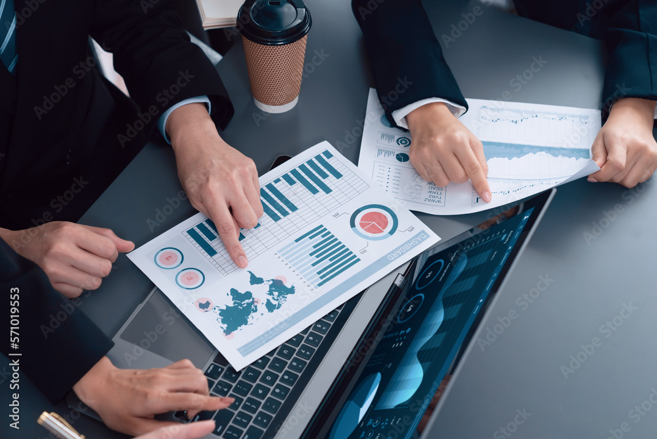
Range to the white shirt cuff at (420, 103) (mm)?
870

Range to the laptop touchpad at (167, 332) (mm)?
699

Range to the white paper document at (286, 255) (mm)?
751

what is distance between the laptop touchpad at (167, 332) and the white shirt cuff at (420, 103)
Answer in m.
0.450

